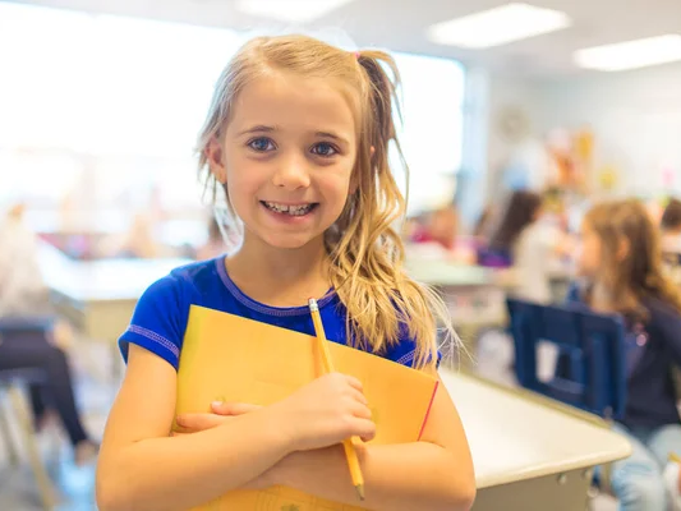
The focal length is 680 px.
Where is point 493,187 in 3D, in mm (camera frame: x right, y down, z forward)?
(1958, -873, 8651)

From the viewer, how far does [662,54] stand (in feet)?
23.3

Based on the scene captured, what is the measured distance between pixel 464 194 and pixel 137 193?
423 centimetres

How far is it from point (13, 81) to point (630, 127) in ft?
21.8

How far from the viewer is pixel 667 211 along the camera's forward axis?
3682mm

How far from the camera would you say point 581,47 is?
698 centimetres

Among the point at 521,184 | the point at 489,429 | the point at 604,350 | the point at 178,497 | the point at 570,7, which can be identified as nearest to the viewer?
the point at 178,497

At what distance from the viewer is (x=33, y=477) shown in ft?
9.22

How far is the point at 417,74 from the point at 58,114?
392cm

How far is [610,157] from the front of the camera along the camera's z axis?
328 inches

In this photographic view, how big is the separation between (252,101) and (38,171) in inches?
222

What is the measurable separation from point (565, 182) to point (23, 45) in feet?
20.2

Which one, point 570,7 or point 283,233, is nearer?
point 283,233

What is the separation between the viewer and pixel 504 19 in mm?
5994

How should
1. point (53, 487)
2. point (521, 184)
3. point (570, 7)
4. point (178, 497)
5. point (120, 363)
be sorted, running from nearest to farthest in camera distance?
point (178, 497) < point (53, 487) < point (120, 363) < point (570, 7) < point (521, 184)

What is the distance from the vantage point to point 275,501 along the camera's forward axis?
2.60 feet

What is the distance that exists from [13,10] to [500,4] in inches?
161

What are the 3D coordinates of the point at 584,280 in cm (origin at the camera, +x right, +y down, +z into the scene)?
(81, 8, 226)

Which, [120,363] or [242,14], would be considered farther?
[242,14]

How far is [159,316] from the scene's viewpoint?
82cm

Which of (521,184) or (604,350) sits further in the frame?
(521,184)

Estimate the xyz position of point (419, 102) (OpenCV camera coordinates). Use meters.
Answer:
(0.92, -1.77, 7.87)

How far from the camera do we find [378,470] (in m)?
0.76
